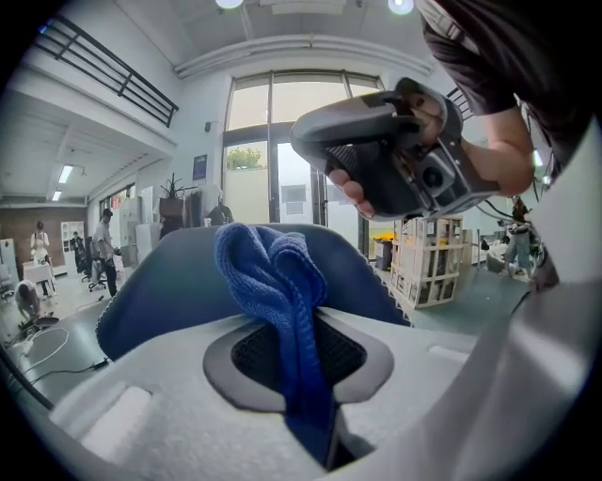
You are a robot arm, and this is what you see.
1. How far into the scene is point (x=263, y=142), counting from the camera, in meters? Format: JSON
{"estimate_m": 2.323}
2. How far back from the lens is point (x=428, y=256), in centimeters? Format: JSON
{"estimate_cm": 99.8}
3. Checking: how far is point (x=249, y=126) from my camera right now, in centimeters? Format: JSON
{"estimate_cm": 220.9}
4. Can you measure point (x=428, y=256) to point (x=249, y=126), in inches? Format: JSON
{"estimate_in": 130.8}
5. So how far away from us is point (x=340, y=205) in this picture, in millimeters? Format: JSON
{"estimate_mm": 2394}
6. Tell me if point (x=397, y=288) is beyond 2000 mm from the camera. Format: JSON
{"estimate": false}
